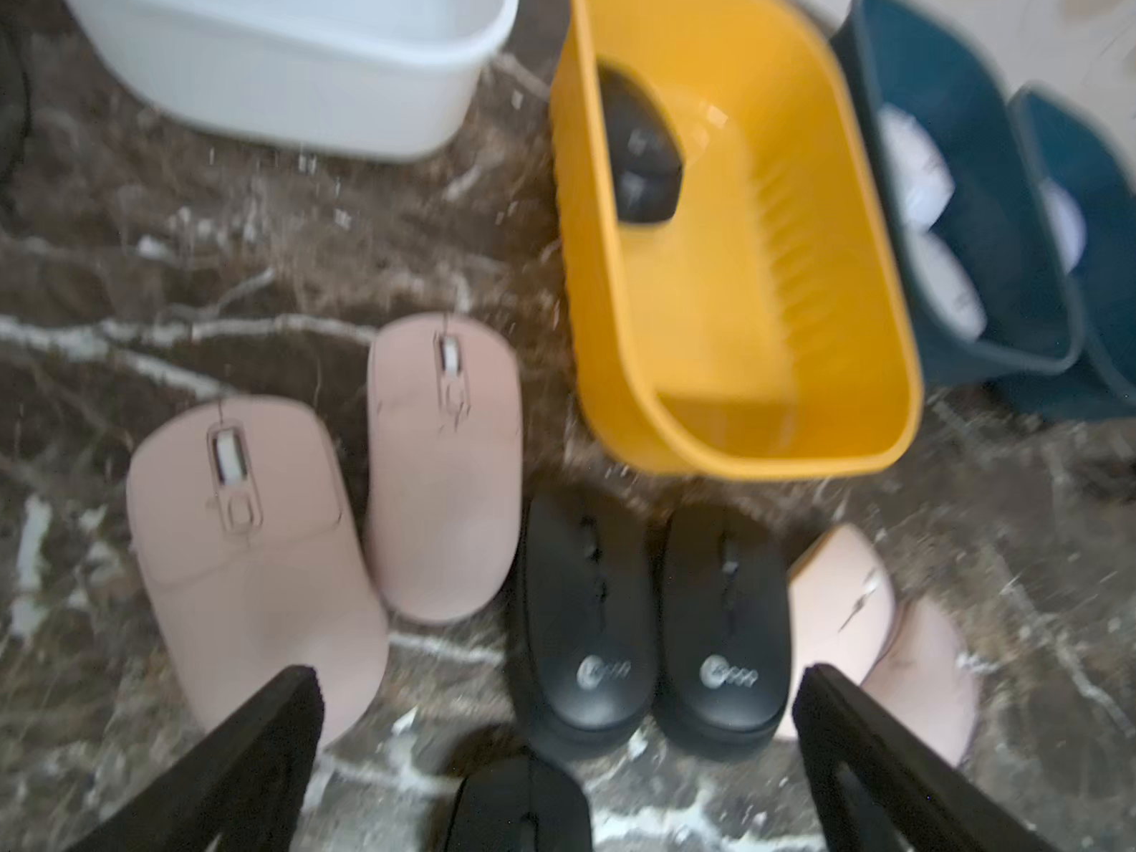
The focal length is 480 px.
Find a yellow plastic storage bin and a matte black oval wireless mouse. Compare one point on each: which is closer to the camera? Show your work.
Yellow plastic storage bin: pixel (750, 366), depth ≈ 27.5 cm
Matte black oval wireless mouse: pixel (521, 808), depth ≈ 16.5 cm
Comparison: 16.5 < 27.5
Closer to the camera: matte black oval wireless mouse
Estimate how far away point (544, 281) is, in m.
0.239
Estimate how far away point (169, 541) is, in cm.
13.4
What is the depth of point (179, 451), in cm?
14.6
